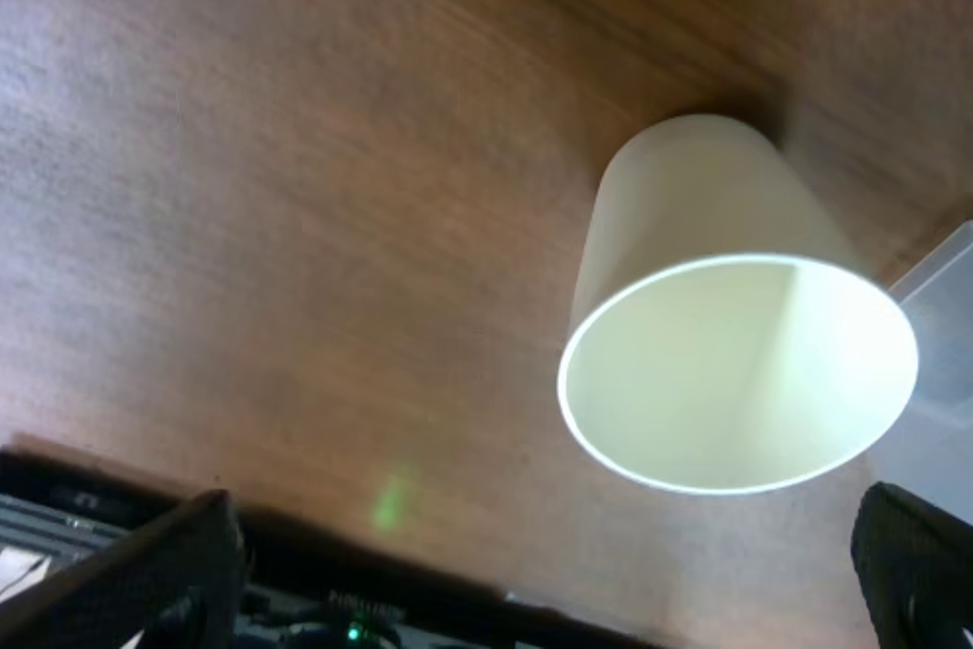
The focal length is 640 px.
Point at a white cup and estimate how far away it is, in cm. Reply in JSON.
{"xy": [741, 361], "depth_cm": 19.1}
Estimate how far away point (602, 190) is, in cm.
18.9
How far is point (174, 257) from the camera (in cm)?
23.1
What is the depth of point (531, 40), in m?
0.175
